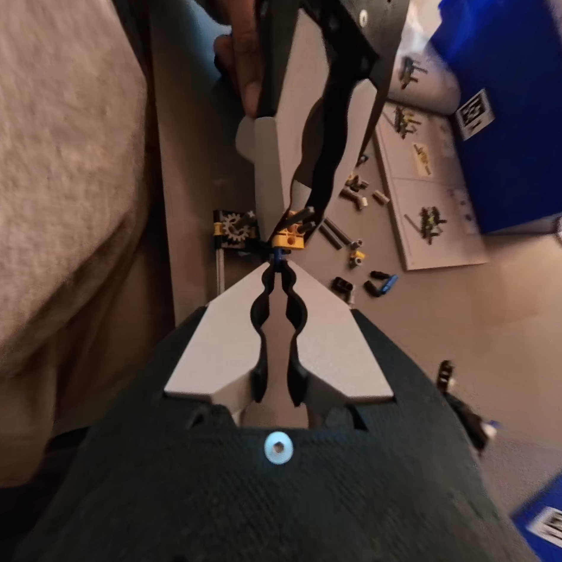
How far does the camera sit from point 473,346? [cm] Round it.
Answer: 24 centimetres.
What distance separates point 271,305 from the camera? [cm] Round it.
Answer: 17 centimetres.
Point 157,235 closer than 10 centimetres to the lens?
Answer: No.
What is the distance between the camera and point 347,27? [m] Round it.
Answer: 0.12 metres.
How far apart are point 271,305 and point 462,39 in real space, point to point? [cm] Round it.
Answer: 38 centimetres.
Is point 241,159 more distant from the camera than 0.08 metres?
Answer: Yes.
